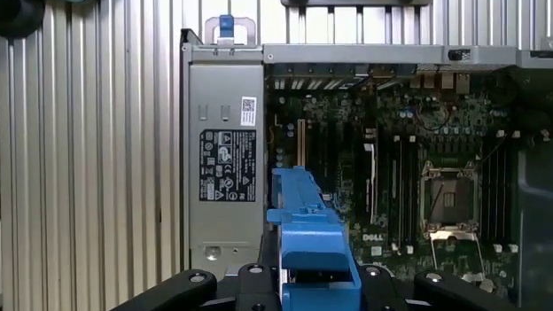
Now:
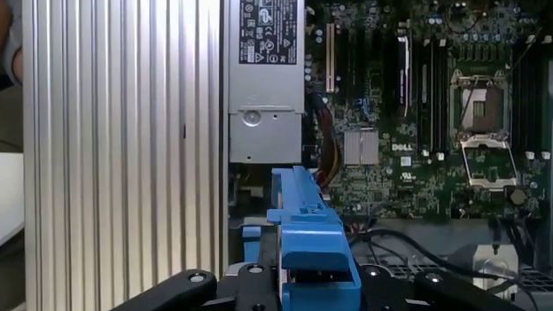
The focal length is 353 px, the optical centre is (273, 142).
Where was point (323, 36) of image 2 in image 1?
[295, 130]
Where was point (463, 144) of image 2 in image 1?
[433, 236]
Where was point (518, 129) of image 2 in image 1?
[488, 220]
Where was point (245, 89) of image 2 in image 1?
[206, 226]
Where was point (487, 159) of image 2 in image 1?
[457, 248]
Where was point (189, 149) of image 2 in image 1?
[164, 233]
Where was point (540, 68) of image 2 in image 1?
[509, 159]
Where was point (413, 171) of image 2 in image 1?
[383, 260]
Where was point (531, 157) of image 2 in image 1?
[499, 250]
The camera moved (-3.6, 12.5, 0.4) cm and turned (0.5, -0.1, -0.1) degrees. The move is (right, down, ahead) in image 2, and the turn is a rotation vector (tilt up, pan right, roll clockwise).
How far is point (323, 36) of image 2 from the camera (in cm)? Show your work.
Match in image 1: (295, 130)
Lens distortion: small
Corrected for the turn = (295, 130) rotated by (-0.5, 0.1, 0.1) degrees = (296, 133)
Shift in y = 133 − 36 = 97 px
Pixels from centre = 133 − 142 = -9 px
Depth = (focal length × move down − pixels from centre × move ahead) ÷ shift = (353 × 12.5 − (-9) × 0.4) ÷ 97 = (4412.5 − (-3.6)) ÷ 97 = 4416.1 ÷ 97 = 45.5 cm
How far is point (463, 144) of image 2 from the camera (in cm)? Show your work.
Match in image 1: (433, 236)
Lens distortion: small
Corrected for the turn = (433, 236) rotated by (-0.5, 0.1, 0.1) degrees = (434, 240)
Shift in y = 240 − 144 = 96 px
Pixels from centre = 240 − 142 = 98 px
Depth = (focal length × move down − pixels from centre × move ahead) ÷ shift = (353 × 12.5 − 98 × 0.4) ÷ 96 = (4412.5 − 39.2) ÷ 96 = 4373.3 ÷ 96 = 45.6 cm
